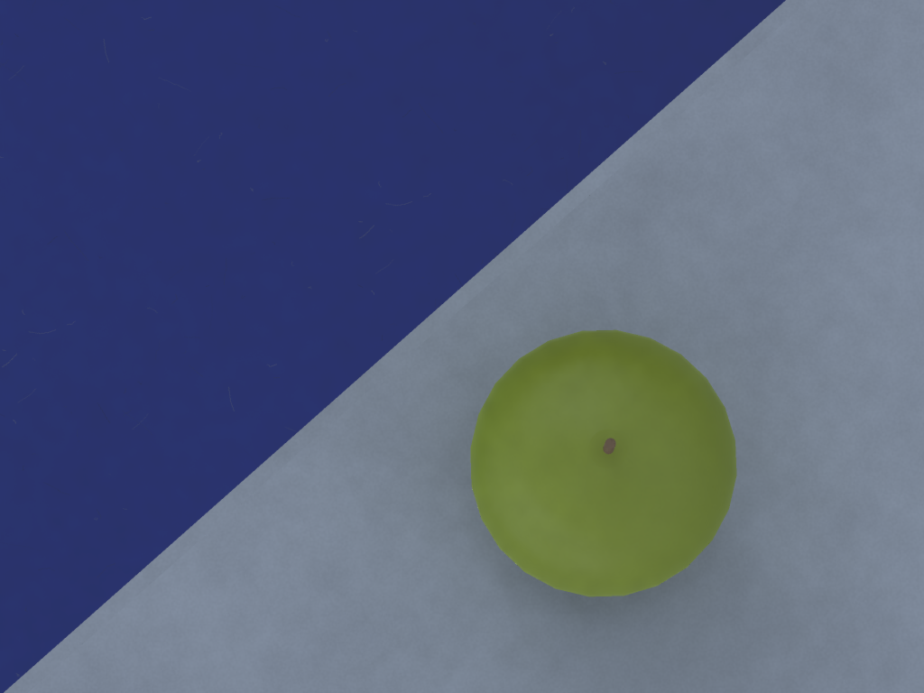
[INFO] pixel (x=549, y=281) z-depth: 80.2 centimeters
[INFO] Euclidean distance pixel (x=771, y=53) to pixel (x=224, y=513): 18.1 centimeters
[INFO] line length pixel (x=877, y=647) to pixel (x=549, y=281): 12.2 centimeters
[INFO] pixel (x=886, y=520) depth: 79.3 centimeters
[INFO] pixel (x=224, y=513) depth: 79.3 centimeters
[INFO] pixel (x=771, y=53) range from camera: 81.1 centimeters
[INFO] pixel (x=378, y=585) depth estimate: 79.1 centimeters
